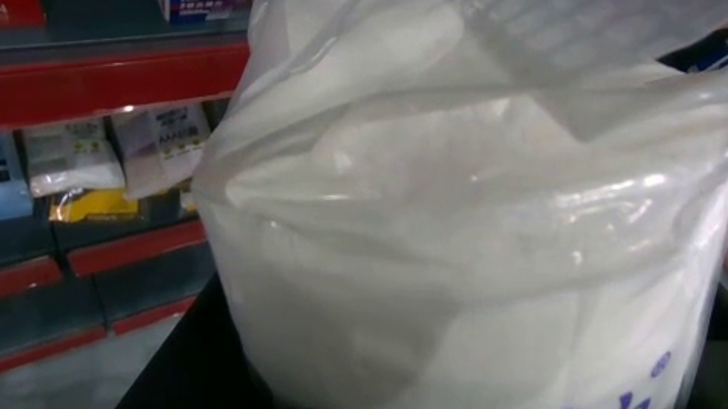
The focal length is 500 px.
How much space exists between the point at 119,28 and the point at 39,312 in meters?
0.876

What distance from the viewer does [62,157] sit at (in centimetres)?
66.5

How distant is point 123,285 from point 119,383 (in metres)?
0.200

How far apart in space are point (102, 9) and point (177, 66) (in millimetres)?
53

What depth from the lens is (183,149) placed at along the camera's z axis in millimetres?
677

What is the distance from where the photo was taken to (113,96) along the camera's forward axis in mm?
337

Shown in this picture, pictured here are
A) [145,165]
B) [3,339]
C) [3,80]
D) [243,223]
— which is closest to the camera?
[243,223]

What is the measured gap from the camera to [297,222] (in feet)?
0.227

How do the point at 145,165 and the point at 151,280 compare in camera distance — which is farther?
the point at 151,280

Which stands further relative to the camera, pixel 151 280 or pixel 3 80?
pixel 151 280

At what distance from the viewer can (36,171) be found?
65.3 centimetres

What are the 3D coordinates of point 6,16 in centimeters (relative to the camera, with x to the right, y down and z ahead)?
(-19.6, -10.5, 30.0)

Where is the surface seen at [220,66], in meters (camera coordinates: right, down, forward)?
(-0.096, -0.094, 0.356)

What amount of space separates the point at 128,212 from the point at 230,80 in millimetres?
412

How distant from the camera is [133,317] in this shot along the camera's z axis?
1.052 meters

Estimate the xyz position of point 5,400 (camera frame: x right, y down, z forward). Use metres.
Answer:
(-0.667, 0.368, 1.013)

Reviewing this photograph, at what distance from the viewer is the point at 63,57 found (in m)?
0.313

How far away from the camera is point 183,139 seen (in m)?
0.681

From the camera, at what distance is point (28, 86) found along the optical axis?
311 mm

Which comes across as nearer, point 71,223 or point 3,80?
point 3,80

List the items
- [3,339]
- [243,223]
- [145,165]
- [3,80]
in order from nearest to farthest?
[243,223] < [3,80] < [145,165] < [3,339]

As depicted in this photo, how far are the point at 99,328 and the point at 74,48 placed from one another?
2.812ft

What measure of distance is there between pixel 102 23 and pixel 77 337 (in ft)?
2.864
